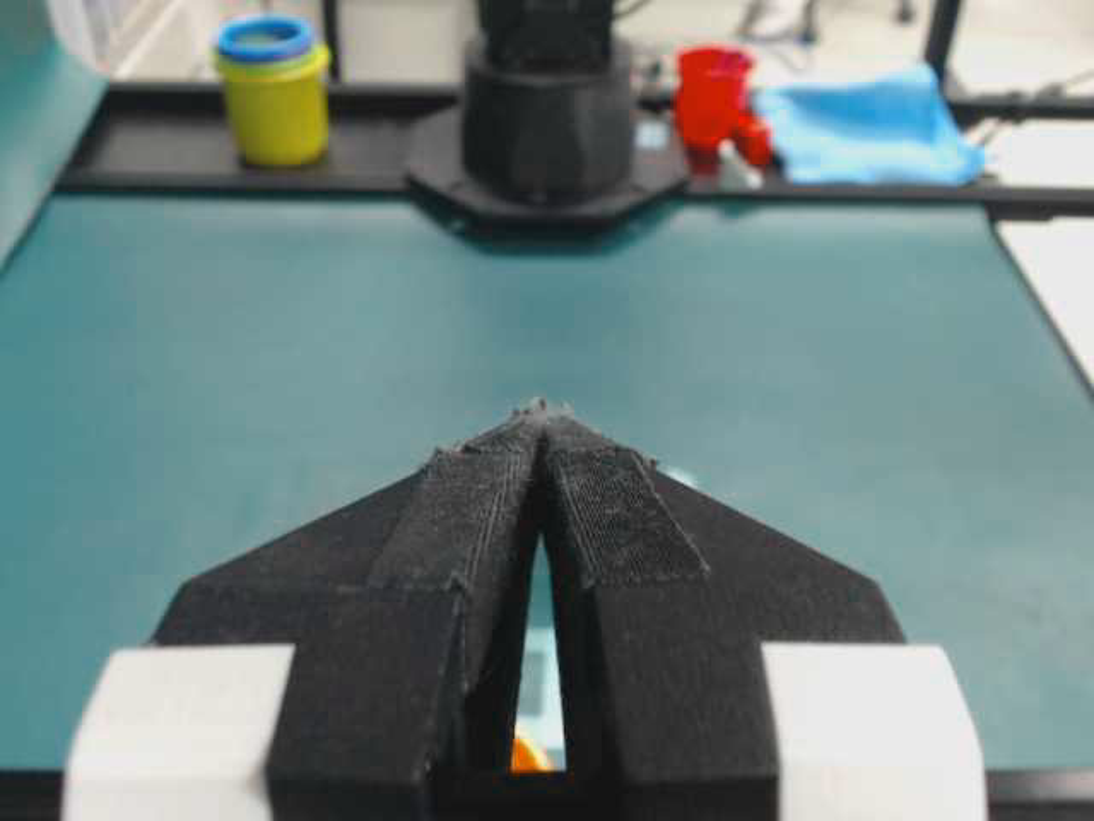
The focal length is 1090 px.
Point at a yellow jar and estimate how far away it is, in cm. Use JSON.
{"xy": [276, 89], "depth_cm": 92.2}
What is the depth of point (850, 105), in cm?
101.9
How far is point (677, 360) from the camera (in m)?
0.683
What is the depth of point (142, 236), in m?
0.843
